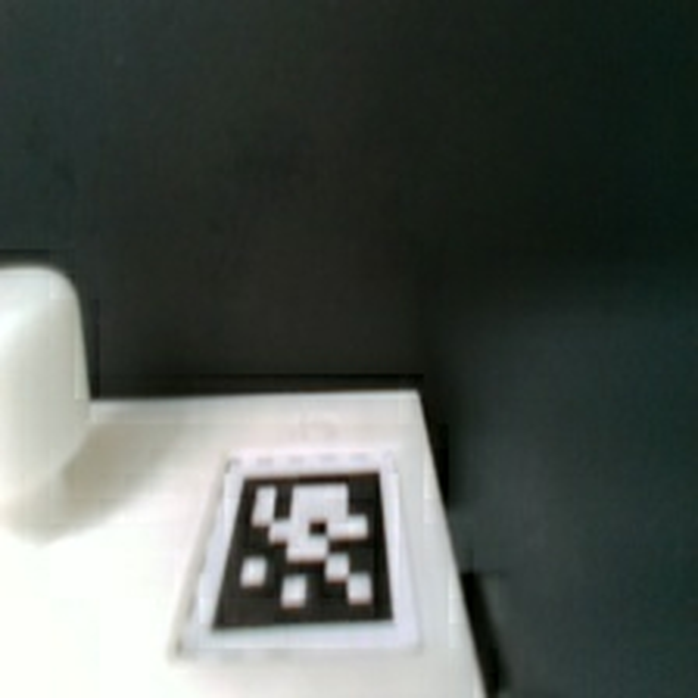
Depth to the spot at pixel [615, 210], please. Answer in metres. Approximately 0.089 m.
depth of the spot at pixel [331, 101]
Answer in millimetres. The depth is 83 mm.
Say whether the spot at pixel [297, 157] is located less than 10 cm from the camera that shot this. yes
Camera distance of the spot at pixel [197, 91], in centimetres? It's 8.3 cm away.
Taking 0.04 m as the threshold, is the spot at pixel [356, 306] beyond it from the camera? yes
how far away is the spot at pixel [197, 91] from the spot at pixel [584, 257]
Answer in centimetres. Somewhere around 7.0 cm.
